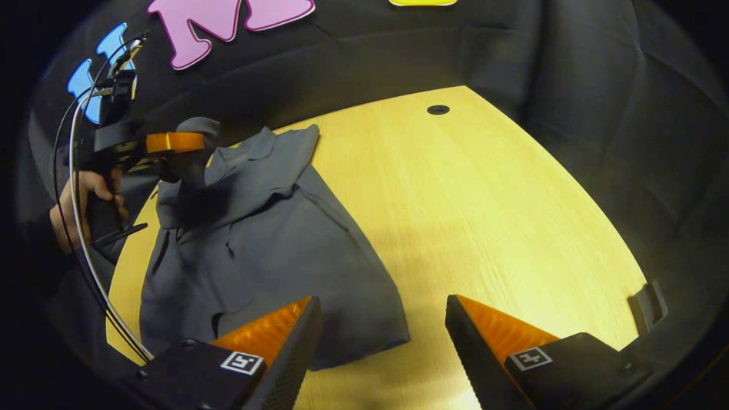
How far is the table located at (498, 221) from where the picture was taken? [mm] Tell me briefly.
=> The table located at (498, 221) appears at a camera distance of 303 mm.
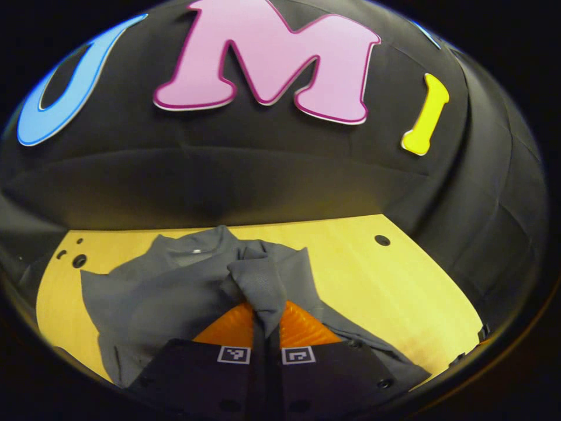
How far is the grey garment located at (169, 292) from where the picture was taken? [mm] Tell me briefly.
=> The grey garment located at (169, 292) appears at a camera distance of 246 mm.
